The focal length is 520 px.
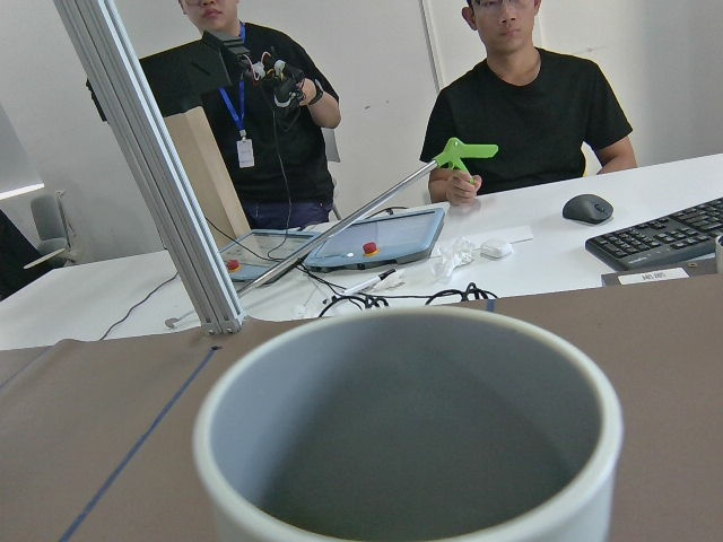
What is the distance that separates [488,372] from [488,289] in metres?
0.788

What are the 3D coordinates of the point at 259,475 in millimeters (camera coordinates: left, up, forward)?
(26, -51, 130)

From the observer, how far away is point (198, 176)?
4.622ft

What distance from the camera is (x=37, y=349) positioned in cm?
96.1

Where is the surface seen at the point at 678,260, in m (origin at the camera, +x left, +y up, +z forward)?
(-0.497, 0.014, 0.822)

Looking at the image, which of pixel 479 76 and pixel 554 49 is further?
pixel 554 49

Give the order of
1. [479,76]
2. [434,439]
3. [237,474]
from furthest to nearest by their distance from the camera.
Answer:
[479,76] > [434,439] > [237,474]

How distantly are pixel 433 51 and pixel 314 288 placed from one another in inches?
64.26

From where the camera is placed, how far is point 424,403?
15.4 cm

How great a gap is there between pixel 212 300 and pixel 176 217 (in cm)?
13.5

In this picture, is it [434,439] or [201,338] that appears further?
[201,338]

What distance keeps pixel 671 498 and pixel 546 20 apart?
225.4 centimetres

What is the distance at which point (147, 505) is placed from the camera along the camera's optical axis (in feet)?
1.713

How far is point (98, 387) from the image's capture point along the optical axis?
0.769 metres

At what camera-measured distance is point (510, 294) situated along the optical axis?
877mm

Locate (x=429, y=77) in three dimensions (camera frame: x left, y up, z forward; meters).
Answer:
(-0.304, 0.873, 2.376)

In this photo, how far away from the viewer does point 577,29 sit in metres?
2.191

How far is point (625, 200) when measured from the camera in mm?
1078

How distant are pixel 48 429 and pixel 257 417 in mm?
719

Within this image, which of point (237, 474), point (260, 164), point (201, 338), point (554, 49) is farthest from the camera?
point (554, 49)

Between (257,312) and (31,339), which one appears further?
(31,339)

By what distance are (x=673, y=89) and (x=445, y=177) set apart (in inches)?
56.23

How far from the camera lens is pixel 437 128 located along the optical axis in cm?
149.4
